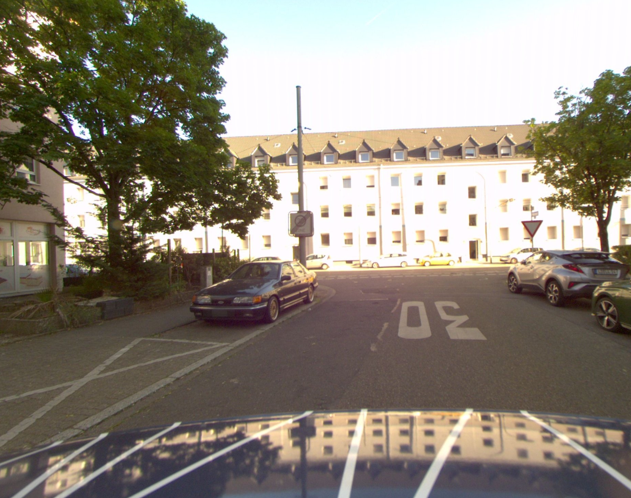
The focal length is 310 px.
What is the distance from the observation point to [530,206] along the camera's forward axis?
99.5 ft

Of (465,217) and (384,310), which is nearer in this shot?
(384,310)

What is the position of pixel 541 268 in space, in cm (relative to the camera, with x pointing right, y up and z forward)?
(664, -58, 815)

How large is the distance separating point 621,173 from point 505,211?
19044mm

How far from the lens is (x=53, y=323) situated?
7239 millimetres

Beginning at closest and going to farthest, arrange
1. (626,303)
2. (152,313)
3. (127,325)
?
(626,303) → (127,325) → (152,313)

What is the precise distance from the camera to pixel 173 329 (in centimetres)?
773

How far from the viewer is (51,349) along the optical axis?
6.44m

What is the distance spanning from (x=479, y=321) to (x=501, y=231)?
29.4 meters

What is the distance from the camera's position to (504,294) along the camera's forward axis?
10384 millimetres

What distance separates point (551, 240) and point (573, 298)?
2946 cm

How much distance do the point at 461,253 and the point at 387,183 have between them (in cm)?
1097

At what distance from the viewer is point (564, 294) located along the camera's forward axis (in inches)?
269

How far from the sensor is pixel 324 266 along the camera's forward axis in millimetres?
30477

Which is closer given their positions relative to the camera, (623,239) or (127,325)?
(127,325)

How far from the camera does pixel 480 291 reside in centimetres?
1124

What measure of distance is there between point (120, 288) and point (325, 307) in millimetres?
5409

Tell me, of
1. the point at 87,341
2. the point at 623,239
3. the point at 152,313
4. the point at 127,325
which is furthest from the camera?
the point at 623,239

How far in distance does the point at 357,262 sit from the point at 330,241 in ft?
12.0

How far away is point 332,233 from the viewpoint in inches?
1337

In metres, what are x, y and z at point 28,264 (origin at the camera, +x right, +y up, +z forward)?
(-12.79, -0.74, 16.60)

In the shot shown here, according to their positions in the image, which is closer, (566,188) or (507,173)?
(566,188)

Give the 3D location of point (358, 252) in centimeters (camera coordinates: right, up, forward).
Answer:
(494, -34, 3335)
